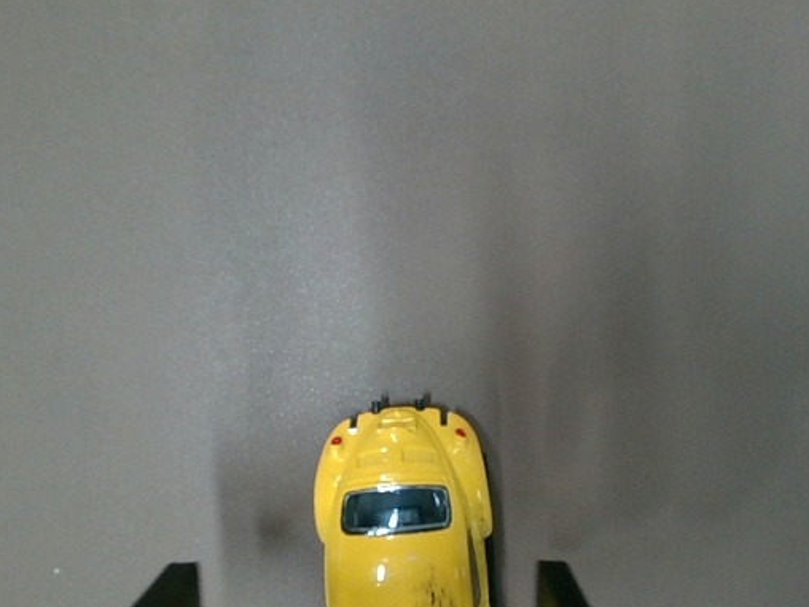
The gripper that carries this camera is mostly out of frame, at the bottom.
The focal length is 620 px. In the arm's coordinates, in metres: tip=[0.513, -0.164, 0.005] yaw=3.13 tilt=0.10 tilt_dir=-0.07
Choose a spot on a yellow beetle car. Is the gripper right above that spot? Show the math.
Yellow beetle car: pixel (406, 595)
Where the gripper would land: (369, 578)
Error right in the image ≈ 0.012 m
Error up in the image ≈ 0.004 m
Image right, in the arm's axes = (cos(yaw), sin(yaw)) = (cos(3.13), sin(3.13)) = (-1.000, 0.012)
Image up, in the arm's axes = (-sin(yaw), cos(yaw)) = (-0.012, -1.000)
Move = error right × image right + error up × image up = 0.012 × (-1.000, 0.012) + 0.004 × (-0.012, -1.000) = (-0.012, -0.004) m
New position = tip + move = (0.513, -0.164) + (-0.012, -0.004) = (0.501, -0.168) m
Distance to move = √((-0.012)² + (-0.004)²) = 0.013 m
Lined up (within 0.02 m)? 0.013 < 0.02, so yes
